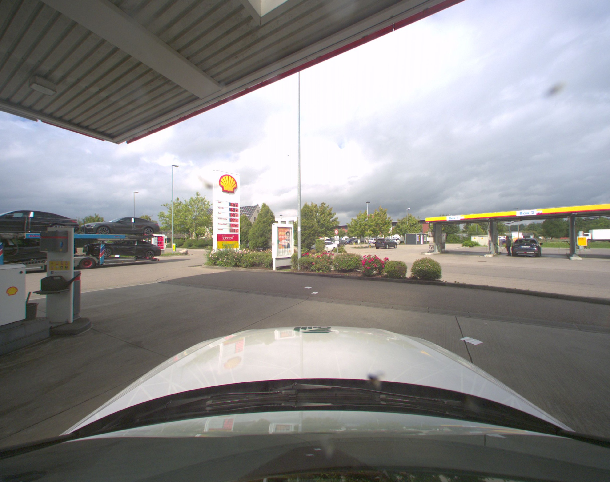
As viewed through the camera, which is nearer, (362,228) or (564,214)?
(564,214)

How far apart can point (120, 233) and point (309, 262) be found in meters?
15.0

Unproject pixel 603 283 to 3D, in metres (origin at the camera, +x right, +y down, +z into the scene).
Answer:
(11.00, 1.63, 8.51)

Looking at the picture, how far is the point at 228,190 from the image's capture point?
17661 mm

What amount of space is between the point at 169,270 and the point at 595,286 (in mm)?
19967

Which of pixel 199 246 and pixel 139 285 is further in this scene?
pixel 199 246

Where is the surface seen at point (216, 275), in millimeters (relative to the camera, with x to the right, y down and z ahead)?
(-4631, 1755, 11345)

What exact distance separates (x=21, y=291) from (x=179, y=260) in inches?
791

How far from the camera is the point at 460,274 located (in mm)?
11090

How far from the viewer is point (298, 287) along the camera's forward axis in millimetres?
7924

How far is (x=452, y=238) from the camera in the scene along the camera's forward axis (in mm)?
70790

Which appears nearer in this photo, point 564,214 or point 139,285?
point 139,285

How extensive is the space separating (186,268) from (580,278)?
20221 mm

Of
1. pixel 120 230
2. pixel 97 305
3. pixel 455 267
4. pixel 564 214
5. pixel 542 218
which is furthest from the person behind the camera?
pixel 542 218

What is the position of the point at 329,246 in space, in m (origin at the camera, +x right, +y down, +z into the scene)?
(2.65, 0.85, 29.88)

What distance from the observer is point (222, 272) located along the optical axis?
1241 centimetres

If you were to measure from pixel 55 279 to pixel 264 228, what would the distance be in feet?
93.6

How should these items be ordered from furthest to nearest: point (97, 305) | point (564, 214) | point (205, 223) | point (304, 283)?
point (205, 223) → point (564, 214) → point (304, 283) → point (97, 305)

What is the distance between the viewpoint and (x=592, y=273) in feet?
34.5

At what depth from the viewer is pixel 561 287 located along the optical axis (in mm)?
7929

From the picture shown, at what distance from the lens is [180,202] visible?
7122 centimetres

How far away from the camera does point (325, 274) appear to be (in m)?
10.2

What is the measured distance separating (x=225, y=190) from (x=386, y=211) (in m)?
33.1
